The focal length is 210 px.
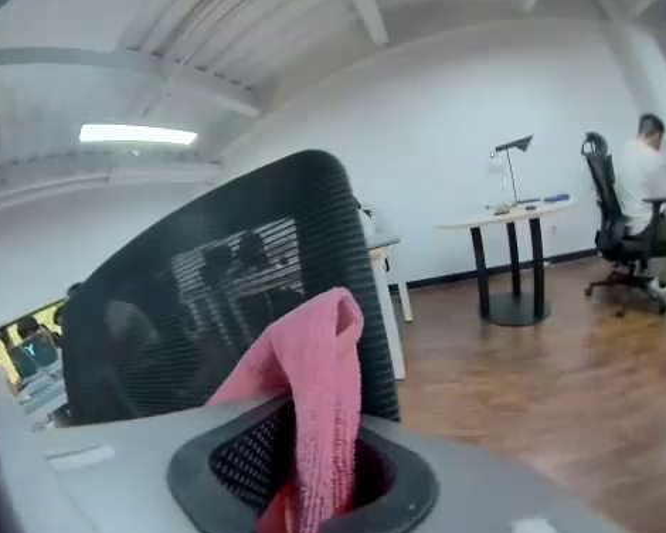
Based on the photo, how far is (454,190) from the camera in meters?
1.931

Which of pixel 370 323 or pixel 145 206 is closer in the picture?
pixel 370 323

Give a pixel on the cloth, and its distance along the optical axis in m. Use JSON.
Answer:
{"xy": [315, 397], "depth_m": 0.073}

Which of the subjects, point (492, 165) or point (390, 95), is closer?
point (492, 165)

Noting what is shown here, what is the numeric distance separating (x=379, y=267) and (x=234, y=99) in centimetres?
239.8

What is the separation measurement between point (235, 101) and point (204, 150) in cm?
121.1

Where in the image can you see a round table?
(520, 236)

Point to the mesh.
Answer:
(209, 298)

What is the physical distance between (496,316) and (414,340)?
626 millimetres

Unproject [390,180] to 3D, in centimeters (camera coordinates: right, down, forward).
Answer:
(59.1, -87.7, 212.2)

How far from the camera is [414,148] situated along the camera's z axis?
193.8 centimetres

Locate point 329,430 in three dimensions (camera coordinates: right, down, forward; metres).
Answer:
(0.000, 0.065, 0.072)

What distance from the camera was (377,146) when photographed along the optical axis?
2.056 meters

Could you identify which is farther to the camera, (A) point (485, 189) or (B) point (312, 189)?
(A) point (485, 189)

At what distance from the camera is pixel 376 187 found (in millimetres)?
2198

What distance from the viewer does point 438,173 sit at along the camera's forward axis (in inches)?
76.13

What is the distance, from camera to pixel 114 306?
0.563 ft

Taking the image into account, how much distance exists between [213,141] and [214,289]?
11.507ft

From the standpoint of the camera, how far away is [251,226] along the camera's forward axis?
0.467ft

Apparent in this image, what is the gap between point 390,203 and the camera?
7.208ft
